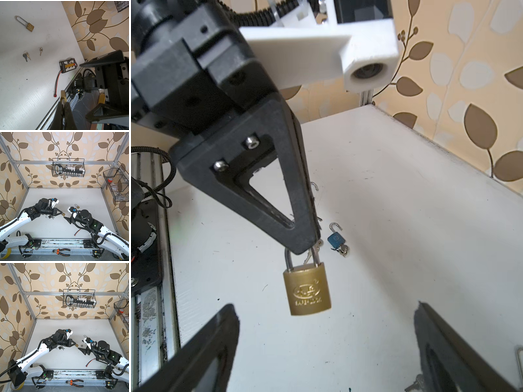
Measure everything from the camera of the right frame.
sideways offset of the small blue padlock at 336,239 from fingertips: Right: 21 mm.
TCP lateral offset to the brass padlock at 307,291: Left: 10 mm.
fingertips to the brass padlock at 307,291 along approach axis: 27 mm.
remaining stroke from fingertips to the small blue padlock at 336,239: 265 mm.
